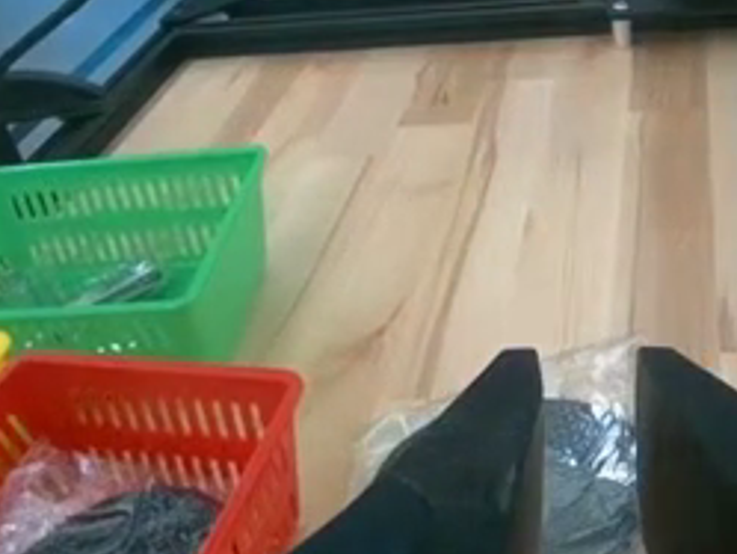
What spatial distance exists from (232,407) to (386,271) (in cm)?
13.8

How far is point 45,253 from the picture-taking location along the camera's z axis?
504 millimetres

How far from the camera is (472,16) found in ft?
2.051

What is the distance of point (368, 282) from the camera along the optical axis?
0.446 meters

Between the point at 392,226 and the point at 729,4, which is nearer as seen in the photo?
the point at 392,226

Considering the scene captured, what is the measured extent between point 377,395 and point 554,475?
0.298 feet

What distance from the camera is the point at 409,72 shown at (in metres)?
0.612

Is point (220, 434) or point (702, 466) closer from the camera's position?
point (702, 466)

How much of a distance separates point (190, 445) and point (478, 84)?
1.043 ft

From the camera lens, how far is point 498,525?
0.065 metres

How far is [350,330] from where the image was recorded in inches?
16.60

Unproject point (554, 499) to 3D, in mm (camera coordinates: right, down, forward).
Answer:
(62, 72, 312)

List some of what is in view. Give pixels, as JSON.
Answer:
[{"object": "green mesh bin", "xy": [93, 244]}, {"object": "red mesh bin", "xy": [93, 457]}]

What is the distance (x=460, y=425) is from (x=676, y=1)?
0.544 m

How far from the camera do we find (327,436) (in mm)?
375

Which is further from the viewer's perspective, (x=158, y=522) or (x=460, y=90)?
(x=460, y=90)

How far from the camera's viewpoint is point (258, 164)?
441mm

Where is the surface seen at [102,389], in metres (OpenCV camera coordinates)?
(-0.089, 0.038, 0.349)
